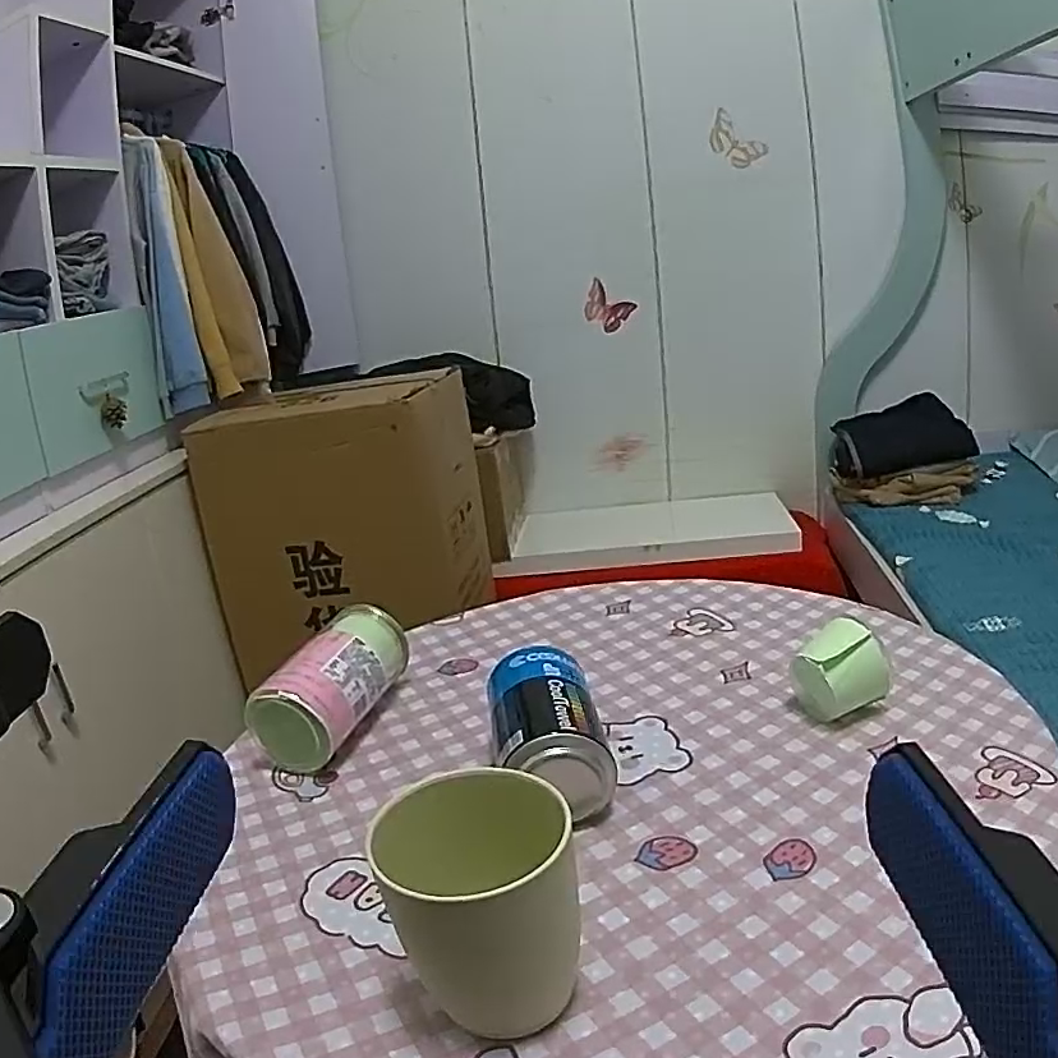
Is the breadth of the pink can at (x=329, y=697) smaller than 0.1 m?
yes
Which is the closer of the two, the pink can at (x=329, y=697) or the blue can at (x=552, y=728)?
the blue can
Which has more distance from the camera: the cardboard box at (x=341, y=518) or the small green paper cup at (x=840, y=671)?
the cardboard box
